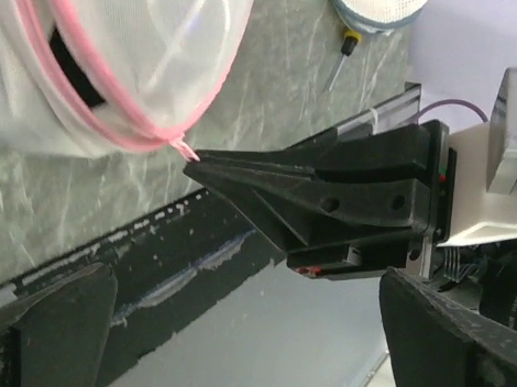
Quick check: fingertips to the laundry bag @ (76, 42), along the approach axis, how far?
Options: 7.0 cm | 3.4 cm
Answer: 7.0 cm
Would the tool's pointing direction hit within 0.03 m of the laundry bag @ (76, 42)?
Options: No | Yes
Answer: No
